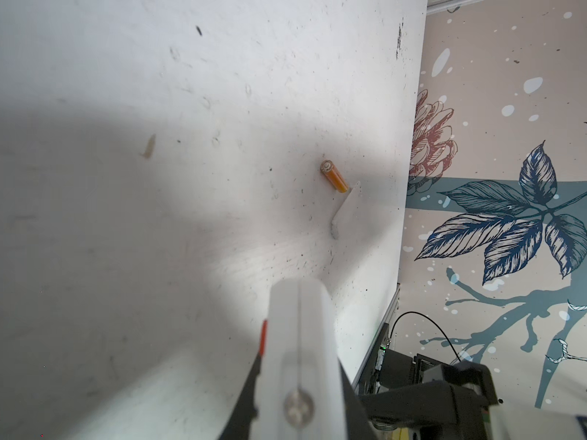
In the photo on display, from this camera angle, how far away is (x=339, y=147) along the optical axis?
0.734 feet

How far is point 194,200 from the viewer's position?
10.0 cm

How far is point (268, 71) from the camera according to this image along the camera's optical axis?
0.128 meters

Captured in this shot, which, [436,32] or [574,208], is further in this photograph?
[436,32]

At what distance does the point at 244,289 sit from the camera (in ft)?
0.437

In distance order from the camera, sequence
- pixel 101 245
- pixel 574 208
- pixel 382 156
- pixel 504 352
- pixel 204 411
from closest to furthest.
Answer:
1. pixel 101 245
2. pixel 204 411
3. pixel 382 156
4. pixel 574 208
5. pixel 504 352

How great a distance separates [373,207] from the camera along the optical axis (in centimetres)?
36.4

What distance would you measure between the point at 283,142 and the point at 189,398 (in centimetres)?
12.9

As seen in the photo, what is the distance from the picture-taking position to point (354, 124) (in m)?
0.250

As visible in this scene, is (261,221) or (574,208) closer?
(261,221)

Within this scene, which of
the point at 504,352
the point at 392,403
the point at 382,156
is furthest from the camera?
the point at 504,352

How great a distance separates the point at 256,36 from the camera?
11.8cm

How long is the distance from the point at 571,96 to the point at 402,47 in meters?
0.421

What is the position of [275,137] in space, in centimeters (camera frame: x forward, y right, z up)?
(13.9, -1.0, 4.4)

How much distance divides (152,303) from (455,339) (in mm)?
828

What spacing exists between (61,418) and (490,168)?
78.3 centimetres

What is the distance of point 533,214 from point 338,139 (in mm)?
624

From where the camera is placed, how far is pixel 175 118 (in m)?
0.088

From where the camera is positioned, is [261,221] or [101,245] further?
[261,221]

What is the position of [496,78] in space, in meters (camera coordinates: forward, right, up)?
(0.579, 0.485, 0.316)

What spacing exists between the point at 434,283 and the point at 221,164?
0.756 metres

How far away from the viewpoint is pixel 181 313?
0.334 feet

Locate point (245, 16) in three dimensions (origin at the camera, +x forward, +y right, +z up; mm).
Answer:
(110, -22, 86)
